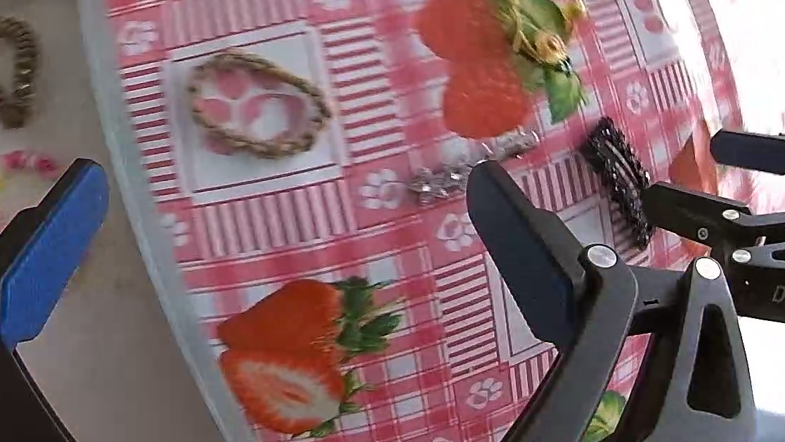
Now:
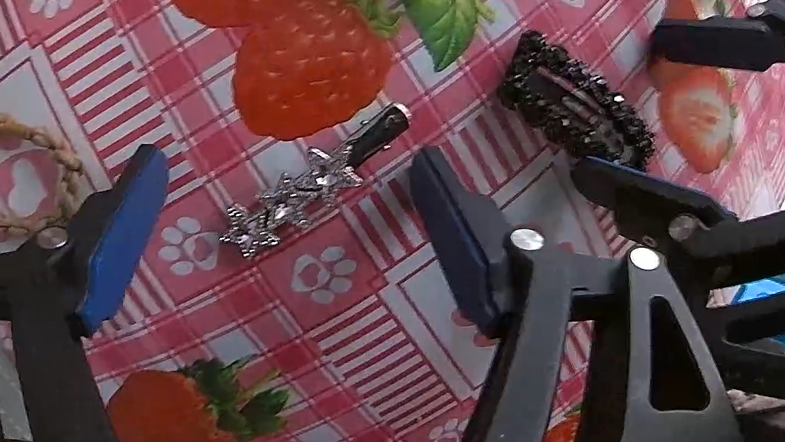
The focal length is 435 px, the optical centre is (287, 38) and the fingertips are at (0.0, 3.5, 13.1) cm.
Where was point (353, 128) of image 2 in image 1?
[501, 142]
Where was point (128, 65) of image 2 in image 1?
[379, 61]
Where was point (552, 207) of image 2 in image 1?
[594, 231]
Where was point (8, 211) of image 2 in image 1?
[247, 132]
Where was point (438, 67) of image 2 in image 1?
[552, 121]
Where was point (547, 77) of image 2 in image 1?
[610, 147]
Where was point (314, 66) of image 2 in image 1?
[490, 98]
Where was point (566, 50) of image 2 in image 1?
[624, 135]
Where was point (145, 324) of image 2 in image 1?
[326, 240]
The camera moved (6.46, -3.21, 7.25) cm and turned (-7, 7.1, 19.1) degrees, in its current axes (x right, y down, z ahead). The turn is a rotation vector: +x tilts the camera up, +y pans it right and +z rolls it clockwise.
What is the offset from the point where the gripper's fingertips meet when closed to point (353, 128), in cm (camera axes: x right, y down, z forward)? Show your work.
Same point in image 1: (501, 142)
Lens distortion: large, but it mostly cancels out here
With the camera's turn undone = (501, 142) rotated by (7, -7.1, -19.1) degrees = (448, 22)
Shift in y = 22 − 128 = -106 px
Pixels from centre = 22 − 38 = -16 px
Depth = (focal length × move down − pixels from centre × move ahead) ÷ shift = (435 × (-3.21) − (-16) × 7.25) ÷ (-106) = (-1396.35 − (-116)) ÷ (-106) = -1280.35 ÷ (-106) = 12.1 cm
Right of the camera = (x − centre x) × depth ÷ focal length = (353 − 287) × 12.1 ÷ 435 = 1.8 cm
Down from the camera = (y − centre y) × depth ÷ focal length = (128 − 38) × 12.1 ÷ 435 = 2.5 cm
From the fingertips = (right, down, depth) − fingertips = (1.8, 2.5, 12.1) − (0.0, 3.5, 13.1) = (1.8, -1.0, -1.0) cm
Between the fingers? maybe
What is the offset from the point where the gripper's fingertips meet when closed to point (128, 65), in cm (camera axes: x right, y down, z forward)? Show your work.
Same point in image 1: (379, 61)
Lens distortion: small
With the camera's turn undone = (379, 61) rotated by (7, -7.1, -19.1) degrees = (319, -13)
Shift in x = 319 − 128 = 191 px
Pixels from centre = 319 − 287 = 32 px
Depth = (focal length × move right − pixels from centre × move ahead) ÷ shift = (435 × 6.46 − 32 × 7.25) ÷ 191 = (2810.1 − 232) ÷ 191 = 2578.1 ÷ 191 = 13.5 cm
Right of the camera ≈ -5.2 cm
Down from the camera ≈ 0.9 cm
From the fingertips = (right, down, depth) − fingertips = (-5.2, 0.9, 13.5) − (0.0, 3.5, 13.1) = (-5.2, -2.6, 0.4) cm
Between the fingers? no
